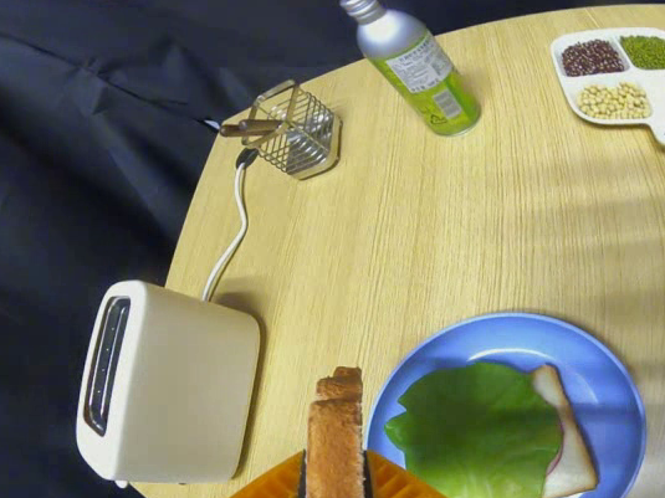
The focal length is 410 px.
i need the depth for the desk at pixel (x=526, y=214)
In centimetres, please.
32.6cm.
Compute the norm of the vector from the desk at pixel (x=526, y=214) to the bread slice at pixel (x=336, y=450). In centimetres, please.
29.8cm.
Next, the distance between the spot at (x=195, y=287) and the spot at (x=280, y=456). In centimetres, please.
33.9cm.
How big is the depth gap between the spot at (x=185, y=71) and the spot at (x=280, y=456) (centimetres)?
56.0cm.
Estimate the distance from the camera to the bread slice at pixel (x=336, y=450). In centimetres, please.
10.1cm.
The spot at (x=160, y=241) — depth (centimetres)?
105.3cm.
Checking: how far is the spot at (x=200, y=149) from my camera right now (centimetres)?
108.4cm.
